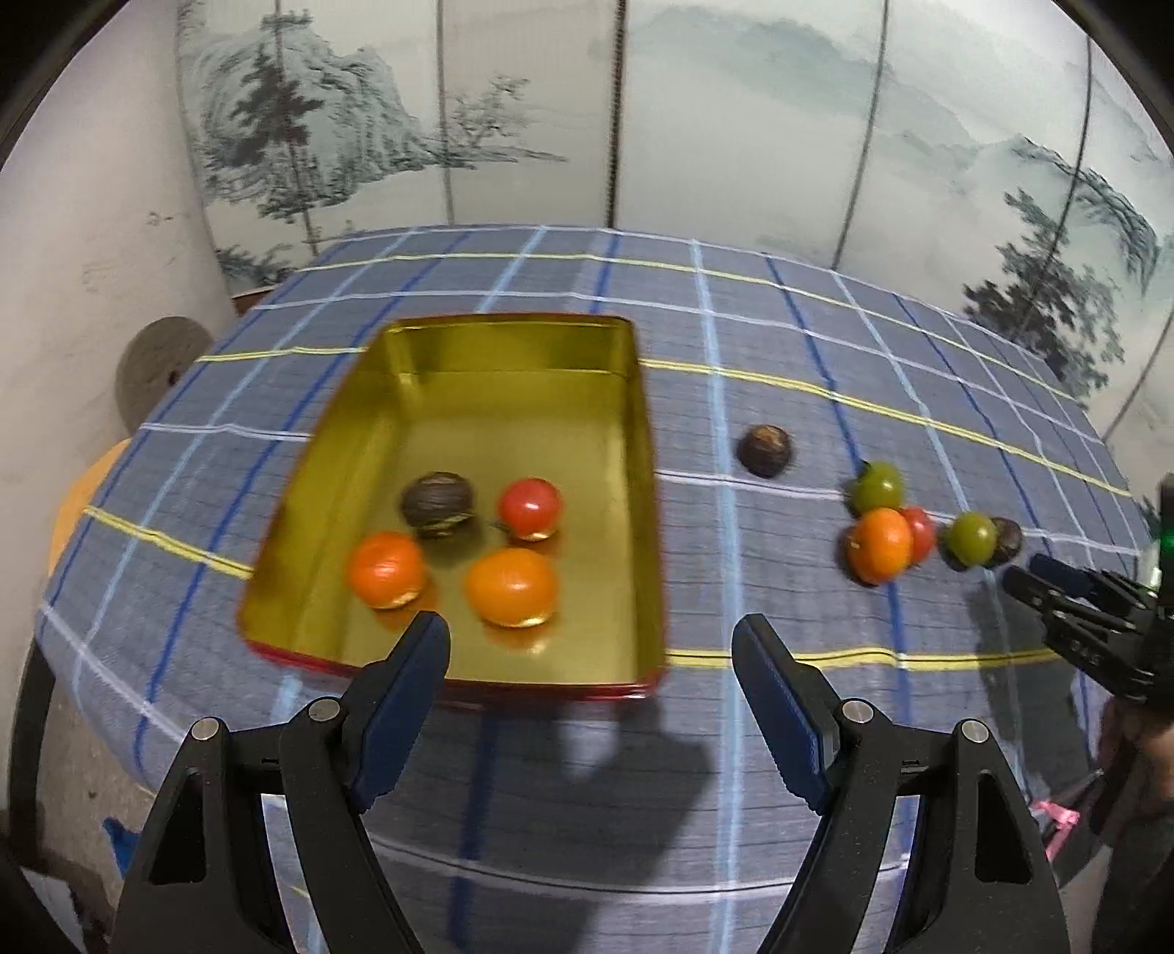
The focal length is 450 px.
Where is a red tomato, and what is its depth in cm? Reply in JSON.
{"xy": [530, 507], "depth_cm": 21.4}
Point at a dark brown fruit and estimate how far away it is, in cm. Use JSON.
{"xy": [439, 503], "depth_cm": 21.3}
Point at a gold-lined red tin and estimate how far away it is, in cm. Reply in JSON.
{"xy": [507, 323], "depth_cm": 28.8}
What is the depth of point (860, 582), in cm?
21.7
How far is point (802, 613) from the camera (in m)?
0.207
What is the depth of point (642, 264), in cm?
46.8
